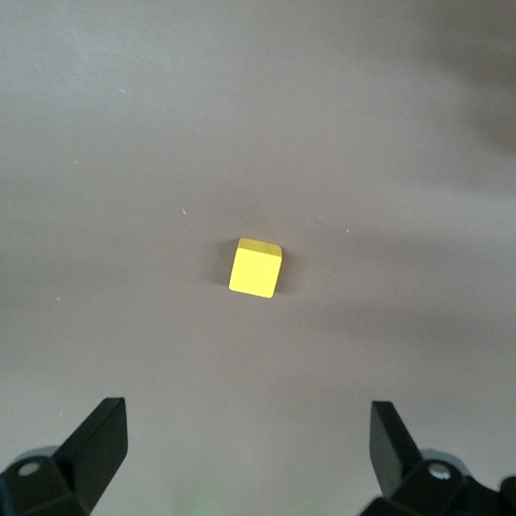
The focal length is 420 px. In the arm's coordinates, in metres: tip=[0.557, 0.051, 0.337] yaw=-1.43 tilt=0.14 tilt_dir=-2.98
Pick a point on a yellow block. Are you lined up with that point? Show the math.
Yellow block: at (256, 267)
Spot straight below the gripper: (266, 236)
Error right in the image ≈ -0.012 m
Error up in the image ≈ -0.025 m
Image right, in the arm's axes = (cos(yaw), sin(yaw)) = (cos(-1.43), sin(-1.43)) = (0.140, -0.990)
Image up, in the arm's axes = (-sin(yaw), cos(yaw)) = (0.990, 0.140)
Move = error right × image right + error up × image up = -0.012 × (0.140, -0.990) + (-0.025) × (0.990, 0.140) = (-0.026, 0.008) m
Goal = tip + move = (0.557, 0.051) + (-0.026, 0.008) = (0.531, 0.059) m
Distance to move = √((-0.026)² + 0.008²) = 0.027 m
Lined up (within 0.02 m)? 0.027 ≥ 0.02, so no
